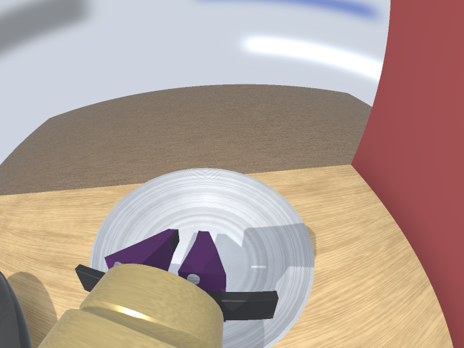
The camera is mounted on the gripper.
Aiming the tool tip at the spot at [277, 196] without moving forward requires 3 inches to the right and 1 inch up.
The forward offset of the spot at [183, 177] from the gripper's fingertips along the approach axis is 3 inches.
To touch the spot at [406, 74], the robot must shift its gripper 10 inches to the right, 7 inches up and 2 inches forward.
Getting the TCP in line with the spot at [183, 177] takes 1 inch to the left and 1 inch up.
